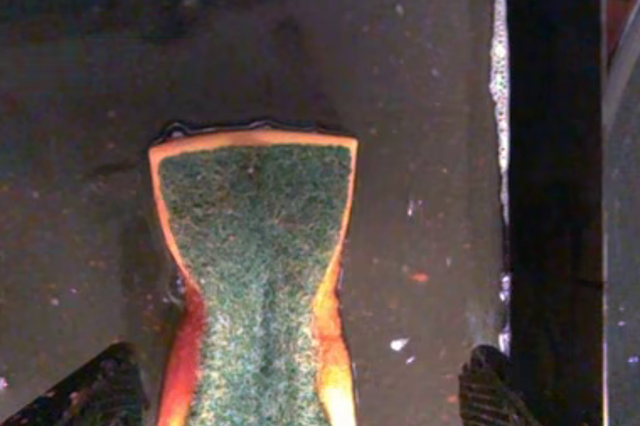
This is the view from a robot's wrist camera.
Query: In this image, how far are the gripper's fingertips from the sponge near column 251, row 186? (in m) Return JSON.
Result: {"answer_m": 0.05}
